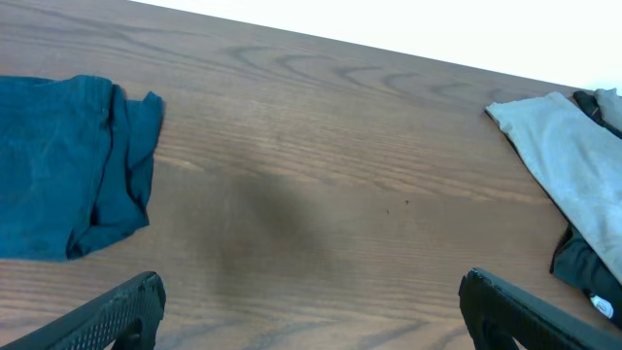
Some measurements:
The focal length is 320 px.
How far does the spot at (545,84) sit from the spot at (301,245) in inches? About 28.0 inches.
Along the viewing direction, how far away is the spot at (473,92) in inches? About 25.3 inches.
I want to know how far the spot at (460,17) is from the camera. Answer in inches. About 23.5 inches.
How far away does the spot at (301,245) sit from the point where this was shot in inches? About 15.4 inches.
